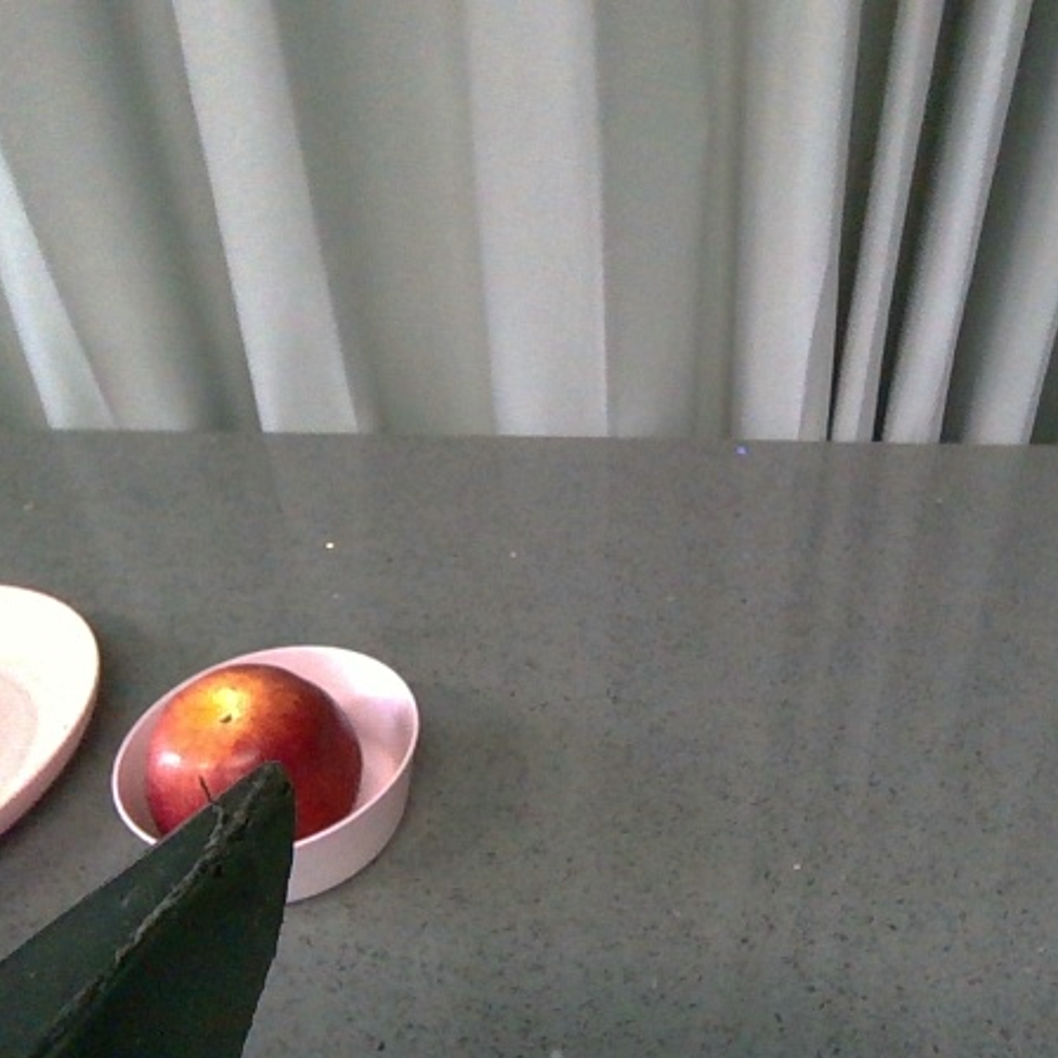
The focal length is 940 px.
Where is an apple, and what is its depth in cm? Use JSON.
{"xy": [251, 714], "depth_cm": 35.6}
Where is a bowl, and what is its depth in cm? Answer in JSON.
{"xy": [360, 683], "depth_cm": 43.2}
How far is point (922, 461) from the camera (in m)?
0.720
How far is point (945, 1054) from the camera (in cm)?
31.6
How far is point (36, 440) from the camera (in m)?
0.771
